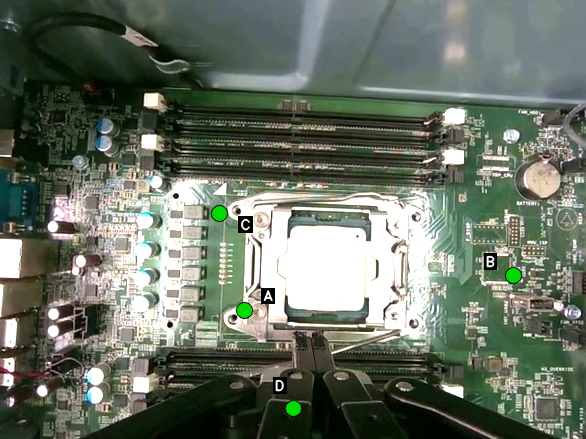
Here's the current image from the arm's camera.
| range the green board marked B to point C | 163 mm |
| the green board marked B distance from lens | 197 mm |
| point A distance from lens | 186 mm |
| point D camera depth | 88 mm |
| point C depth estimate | 192 mm |
